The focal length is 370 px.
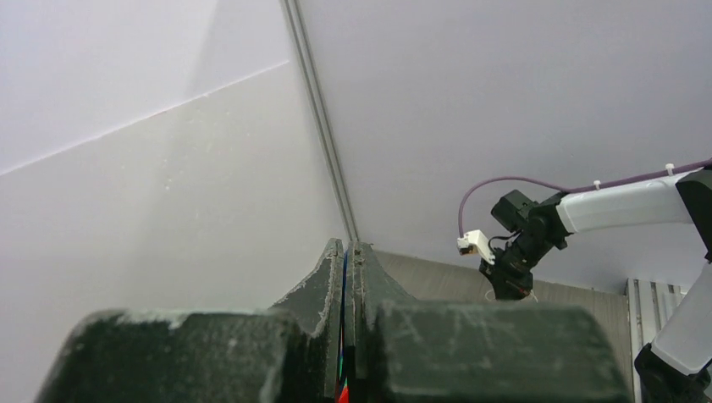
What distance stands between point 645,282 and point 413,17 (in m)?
0.772

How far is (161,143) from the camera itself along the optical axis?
0.637 metres

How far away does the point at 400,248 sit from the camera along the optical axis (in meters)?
1.105

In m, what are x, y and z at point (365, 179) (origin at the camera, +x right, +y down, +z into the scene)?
(0.027, -0.062, 1.051)

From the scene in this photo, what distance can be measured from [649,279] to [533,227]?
42.8 cm

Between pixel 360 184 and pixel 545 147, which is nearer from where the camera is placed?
pixel 545 147

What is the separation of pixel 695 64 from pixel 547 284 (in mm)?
513

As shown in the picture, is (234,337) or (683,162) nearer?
(234,337)

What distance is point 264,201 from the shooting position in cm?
86.1

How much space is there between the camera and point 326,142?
1.024m

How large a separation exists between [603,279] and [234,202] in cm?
87.0

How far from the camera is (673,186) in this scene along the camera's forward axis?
415mm

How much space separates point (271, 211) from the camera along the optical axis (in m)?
0.882

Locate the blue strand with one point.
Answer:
[344, 273]

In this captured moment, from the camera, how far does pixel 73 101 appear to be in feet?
1.706

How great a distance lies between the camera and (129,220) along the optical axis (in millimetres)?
606

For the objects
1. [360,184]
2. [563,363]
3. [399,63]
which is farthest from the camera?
[360,184]

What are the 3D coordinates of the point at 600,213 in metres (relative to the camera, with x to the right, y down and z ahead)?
(0.345, 0.017, 0.510)
